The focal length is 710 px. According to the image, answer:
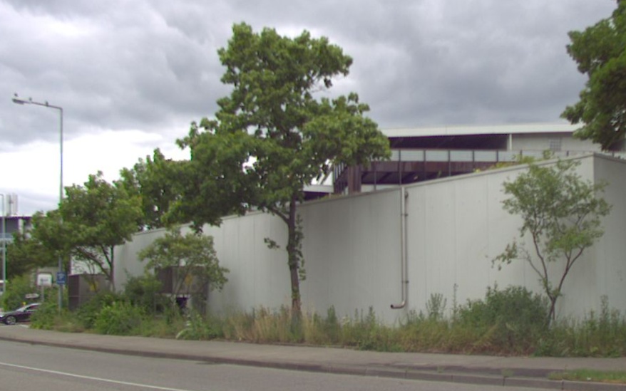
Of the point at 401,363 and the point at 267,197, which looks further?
the point at 267,197

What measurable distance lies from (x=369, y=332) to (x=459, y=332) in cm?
284

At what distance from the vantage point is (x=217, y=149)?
1982 cm

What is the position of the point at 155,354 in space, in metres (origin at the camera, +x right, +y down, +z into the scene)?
(-4.33, 4.26, 19.66)

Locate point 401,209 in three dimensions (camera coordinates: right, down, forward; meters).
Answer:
(2.61, 0.40, 20.86)

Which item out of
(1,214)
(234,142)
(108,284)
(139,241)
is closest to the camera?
(234,142)

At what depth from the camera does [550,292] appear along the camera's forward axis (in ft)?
52.9

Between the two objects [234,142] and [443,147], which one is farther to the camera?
[443,147]

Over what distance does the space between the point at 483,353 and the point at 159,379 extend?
6981 mm

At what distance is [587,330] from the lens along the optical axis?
1478 centimetres

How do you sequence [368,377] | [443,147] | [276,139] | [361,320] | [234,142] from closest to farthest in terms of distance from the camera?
[368,377]
[361,320]
[234,142]
[276,139]
[443,147]

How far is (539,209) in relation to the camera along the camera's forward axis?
1719cm

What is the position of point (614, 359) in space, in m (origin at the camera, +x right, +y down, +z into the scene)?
(6.00, 3.15, 13.49)

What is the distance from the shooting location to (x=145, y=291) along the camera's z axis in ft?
106

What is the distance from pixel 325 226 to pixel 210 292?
8.18 meters

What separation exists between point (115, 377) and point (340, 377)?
4.64 metres

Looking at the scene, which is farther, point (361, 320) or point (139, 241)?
point (139, 241)

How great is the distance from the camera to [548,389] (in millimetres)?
10604

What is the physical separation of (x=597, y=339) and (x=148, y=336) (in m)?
16.9

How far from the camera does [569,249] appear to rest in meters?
16.3

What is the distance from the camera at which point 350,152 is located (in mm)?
19480

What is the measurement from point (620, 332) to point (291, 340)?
9.10 m

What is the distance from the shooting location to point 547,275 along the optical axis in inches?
663
